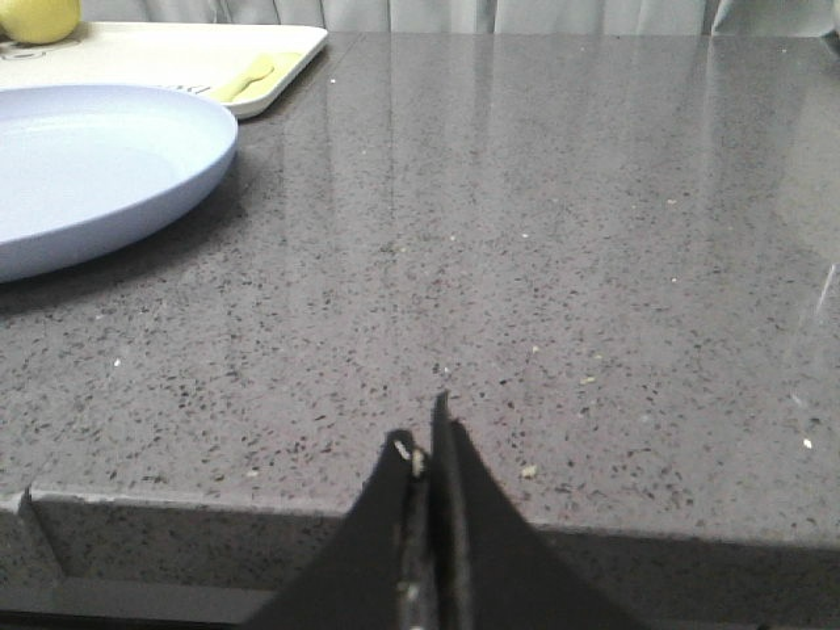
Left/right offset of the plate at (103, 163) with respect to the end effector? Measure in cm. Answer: 18.6 cm to the left.
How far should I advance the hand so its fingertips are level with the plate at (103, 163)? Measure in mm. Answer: Still 282 mm.
